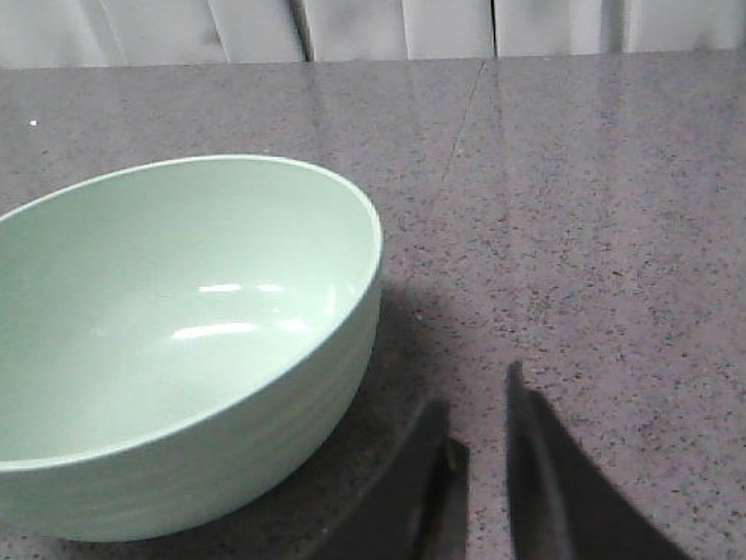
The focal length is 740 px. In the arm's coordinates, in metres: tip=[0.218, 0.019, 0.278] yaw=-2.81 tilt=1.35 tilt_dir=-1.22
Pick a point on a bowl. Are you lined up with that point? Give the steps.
Bowl: at (159, 340)
Going straight down, the gripper lands: below the picture
Error right in the picture ≈ -0.180 m
Error up in the picture ≈ 0.217 m
Picture right, in the arm's axes = (cos(yaw), sin(yaw)) = (cos(-2.81), sin(-2.81)) = (-0.946, -0.326)
Picture up, in the arm's axes = (-sin(yaw), cos(yaw)) = (0.326, -0.946)
Move = error right * picture right + error up * picture up = -0.180 * (-0.946, -0.326) + 0.217 * (0.326, -0.946) = (0.241, -0.147) m
Target = tip + move = (0.218, 0.019) + (0.241, -0.147) = (0.459, -0.128) m
Length of the move = sqrt(0.241^2 + (-0.147)^2) = 0.282 m
Lined up (within 0.02 m)? 0.282 >= 0.02, so no
